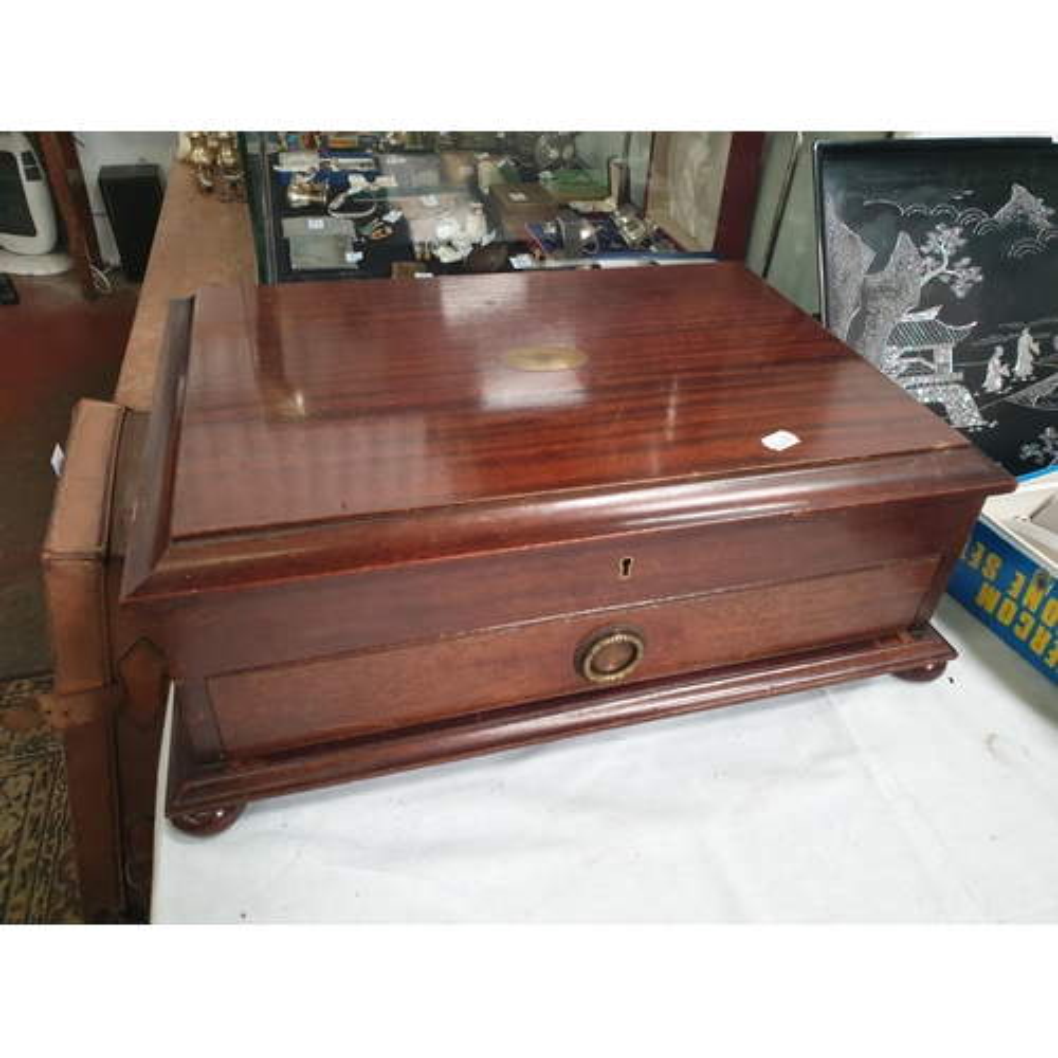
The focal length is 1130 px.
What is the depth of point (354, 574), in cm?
53.3
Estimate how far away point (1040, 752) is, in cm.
67.1
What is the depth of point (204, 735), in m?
0.573
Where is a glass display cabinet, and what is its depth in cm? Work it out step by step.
Pixel: (494, 199)
Edges: (252, 204), (752, 195)
Size in pixels = √((752 − 252)² + (204 − 195)²) = 500 px
True size ≈ 45.9 cm
Distance = focal length × true size ÷ size in pixels = 1130 × 45.9 ÷ 500 = 103.7 cm
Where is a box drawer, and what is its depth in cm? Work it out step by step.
Pixel: (557, 654)
Edges: (221, 718), (925, 591)
Size in pixels = √((925 − 221)² + (718 − 591)²) = 715 px
True size ≈ 38.7 cm
Distance = focal length × true size ÷ size in pixels = 1130 × 38.7 ÷ 715 = 61.2 cm
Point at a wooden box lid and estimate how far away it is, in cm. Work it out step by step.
Pixel: (494, 409)
Edges: (151, 441), (957, 434)
Size in pixels = √((957 − 151)² + (441 − 434)²) = 806 px
True size ≈ 44.6 cm
Distance = focal length × true size ÷ size in pixels = 1130 × 44.6 ÷ 806 = 62.5 cm
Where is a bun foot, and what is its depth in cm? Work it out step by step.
Pixel: (208, 819)
Edges: (176, 828), (244, 811)
Size in pixels = √((244 − 176)² + (828 − 811)²) = 70 px
True size ≈ 3.7 cm
Distance = focal length × true size ÷ size in pixels = 1130 × 3.7 ÷ 70 = 59.7 cm
